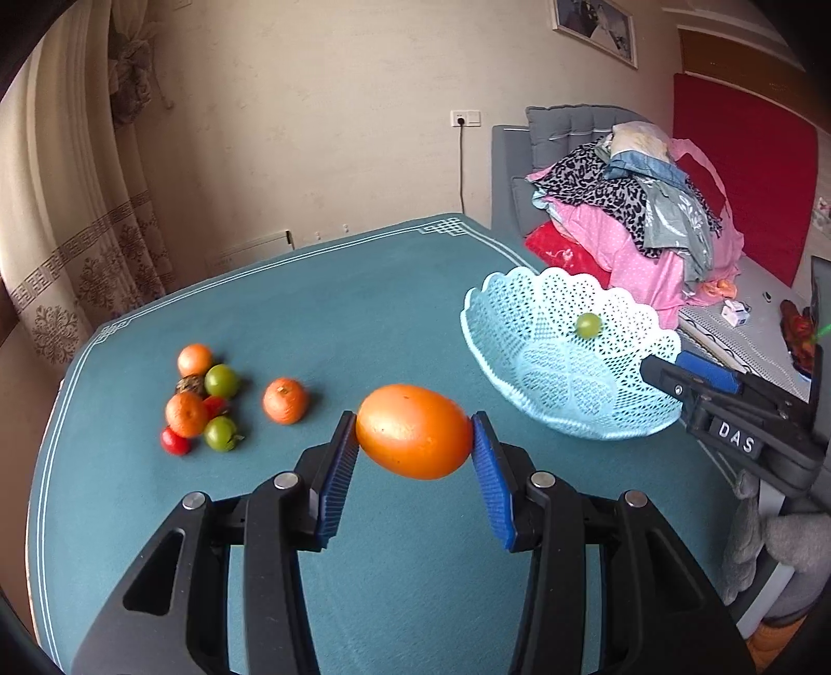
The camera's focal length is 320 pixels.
To set a cup down as far from the light blue lattice basket near <584, 388> as possible, which side of the image should it go on, left or right? Left.
Does the right side of the frame lie nearer to the light blue lattice basket near <584, 388> than the left side does? Yes.
On a mirror-reversed display of this view, which side of the green tomato near <220, 380> would the orange oval fruit near <408, 427> show up on, left or right? Left.
A robot reported the green tomato near <220, 380> as the less distant object compared with the orange oval fruit near <408, 427>. Was that report accurate? No.
